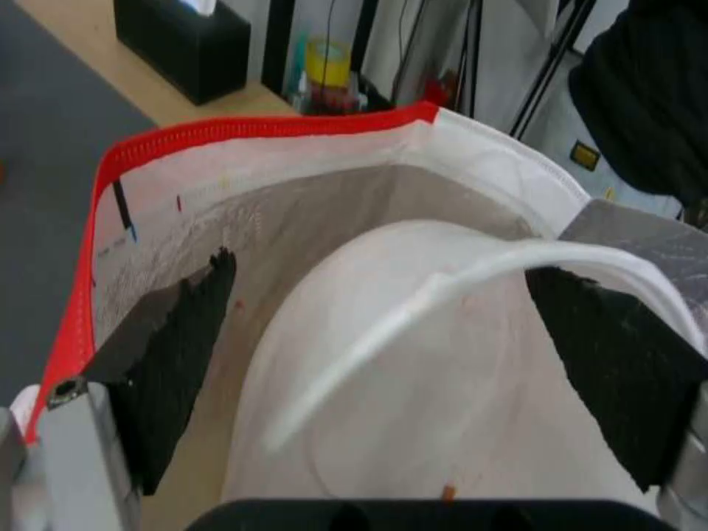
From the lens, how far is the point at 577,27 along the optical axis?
1588mm

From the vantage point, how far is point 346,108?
0.974 m

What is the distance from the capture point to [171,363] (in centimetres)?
8.3

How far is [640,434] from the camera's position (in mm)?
82

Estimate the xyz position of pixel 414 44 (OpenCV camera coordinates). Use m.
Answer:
(0.291, -0.796, 1.707)

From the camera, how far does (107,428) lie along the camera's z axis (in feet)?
0.217

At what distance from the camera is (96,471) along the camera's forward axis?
0.190 feet

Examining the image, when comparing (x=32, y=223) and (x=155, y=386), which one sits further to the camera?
(x=32, y=223)

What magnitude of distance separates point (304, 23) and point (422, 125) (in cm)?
98.4

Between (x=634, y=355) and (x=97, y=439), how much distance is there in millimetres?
112

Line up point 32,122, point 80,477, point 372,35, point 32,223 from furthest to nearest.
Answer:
point 372,35 > point 32,122 > point 32,223 > point 80,477

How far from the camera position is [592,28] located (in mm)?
2034

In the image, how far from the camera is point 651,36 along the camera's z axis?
0.640 m

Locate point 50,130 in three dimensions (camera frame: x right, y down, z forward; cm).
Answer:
(-41.0, -13.6, 47.6)

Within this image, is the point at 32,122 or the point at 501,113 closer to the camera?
the point at 32,122

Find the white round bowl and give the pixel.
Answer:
[412, 369]

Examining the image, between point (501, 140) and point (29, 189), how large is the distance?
1.699 feet
